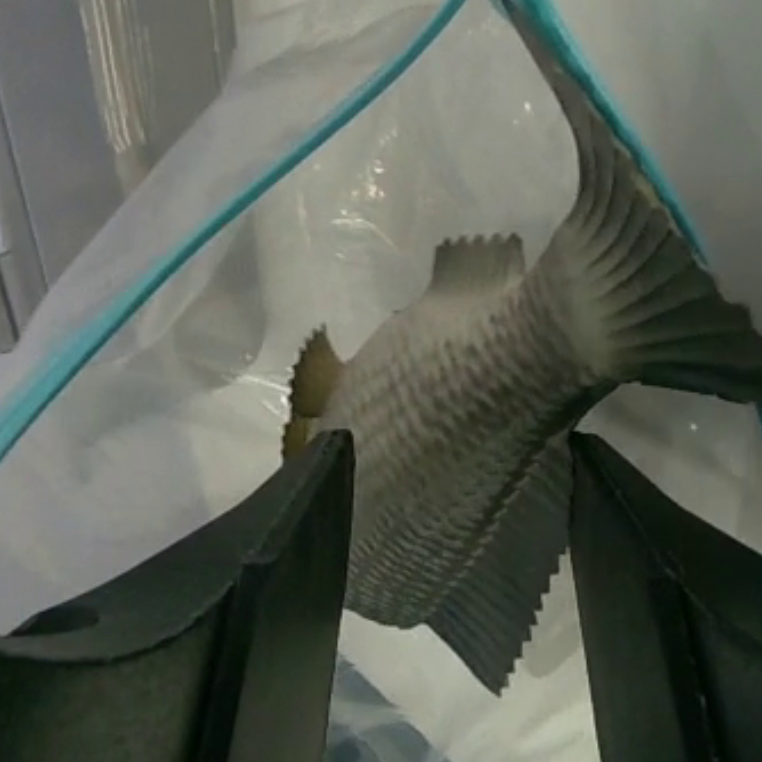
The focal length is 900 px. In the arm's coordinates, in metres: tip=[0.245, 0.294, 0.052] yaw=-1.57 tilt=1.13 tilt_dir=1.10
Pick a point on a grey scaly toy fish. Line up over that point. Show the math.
Grey scaly toy fish: pixel (461, 398)
Where the gripper would land: (464, 452)
Offset right in the picture ≈ -0.002 m
Offset up in the picture ≈ 0.009 m
Picture right, in the arm's axes = (cos(yaw), sin(yaw)) = (cos(-1.57), sin(-1.57)) = (0.001, -1.000)
Picture up, in the arm's axes = (-sin(yaw), cos(yaw)) = (1.000, 0.001)
Move = offset right × picture right + offset up × picture up = -0.002 × (0.001, -1.000) + 0.009 × (1.000, 0.001) = (0.009, 0.002) m
New position = tip + move = (0.245, 0.294) + (0.009, 0.002) = (0.254, 0.296) m
Distance to move = √(0.009² + 0.002²) = 0.009 m
Lined up before moving (within 0.02 m)? 0.009 < 0.02, so yes
